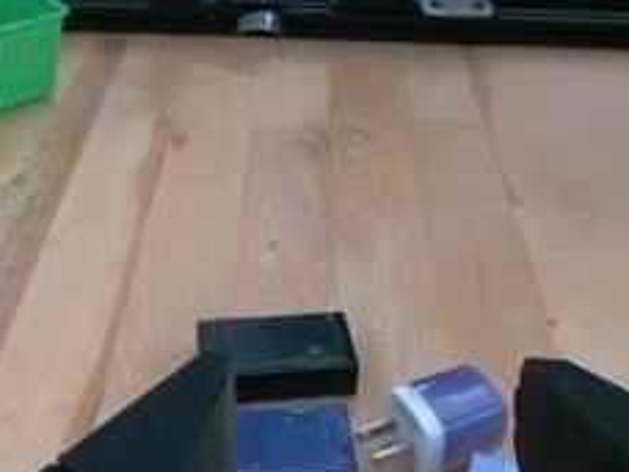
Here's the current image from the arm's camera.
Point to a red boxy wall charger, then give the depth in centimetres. The camera can't see the red boxy wall charger from here.
The point at [28, 346] is less than 30 centimetres from camera, true? Reply YES or NO. NO
